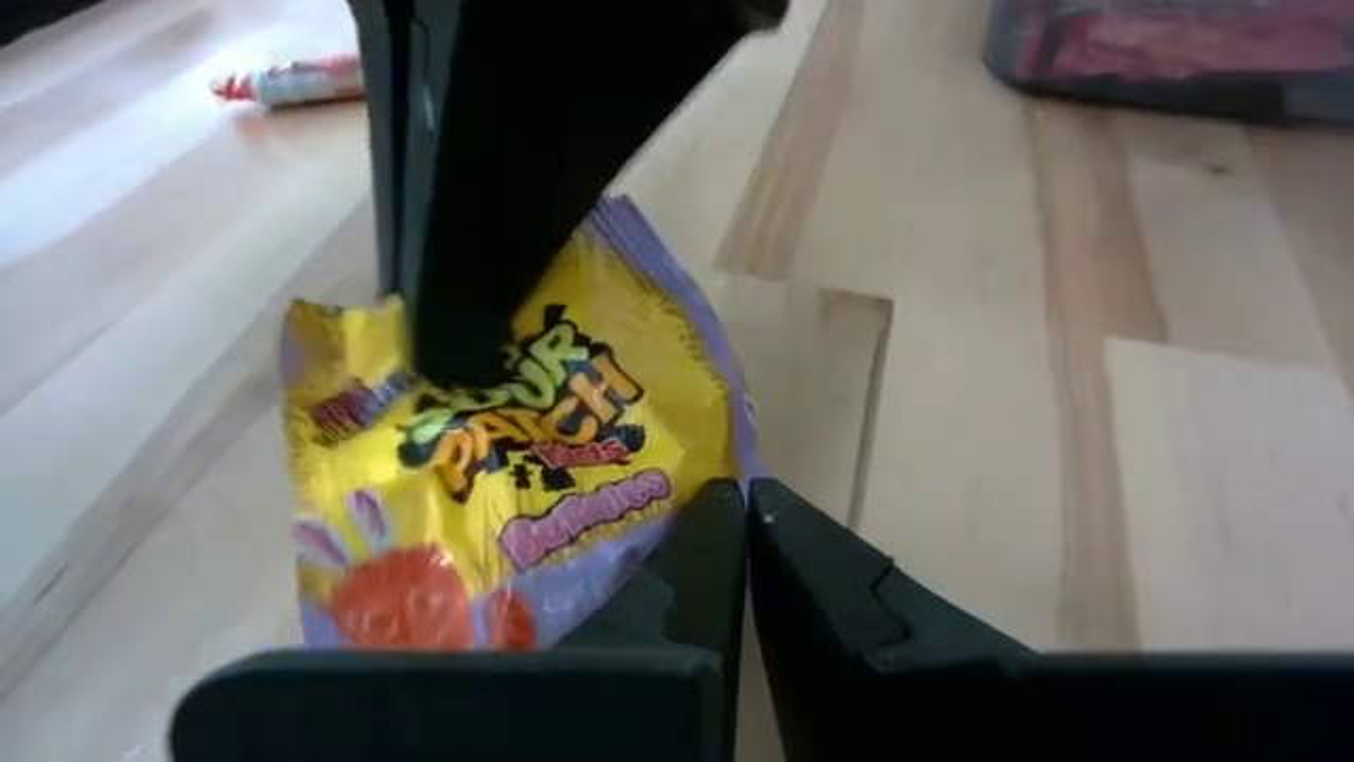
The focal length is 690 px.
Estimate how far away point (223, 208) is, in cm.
19.2
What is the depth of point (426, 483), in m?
0.091
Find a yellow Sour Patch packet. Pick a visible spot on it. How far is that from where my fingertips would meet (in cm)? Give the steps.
Where the fingertips would meet: pixel (746, 507), depth ≈ 11.0 cm
Yellow Sour Patch packet: pixel (491, 496), depth ≈ 8.8 cm
Forward = object depth - fingertip depth = 8.8 - 11.0 = -2.2 cm
Right of the fingertips ≈ -3.5 cm
Down from the fingertips ≈ -0.5 cm
Total distance = √(forward² + right² + down²) = √((-2.2)² + (-3.5)² + (-0.5)²) = 4.2 cm
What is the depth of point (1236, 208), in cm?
17.2
